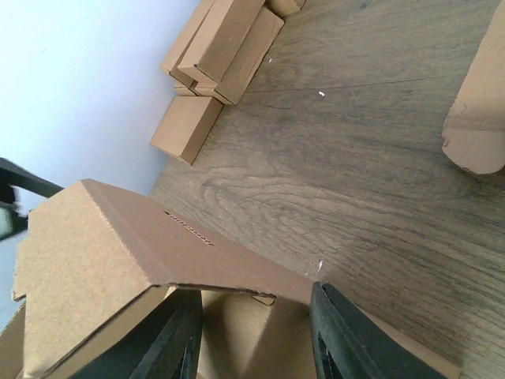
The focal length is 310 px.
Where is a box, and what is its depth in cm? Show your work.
Pixel: (190, 118)
Endpoints: (170, 154), (201, 97)
Apparent size = √((201 - 170)² + (154 - 97)²) = 65 px
True size ≈ 13.2 cm
Distance = focal length × true size / apparent size = 310 × 13.2 / 65 = 63.0 cm
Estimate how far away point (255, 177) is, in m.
0.449
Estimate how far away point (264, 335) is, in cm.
8.2
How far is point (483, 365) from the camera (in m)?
0.197
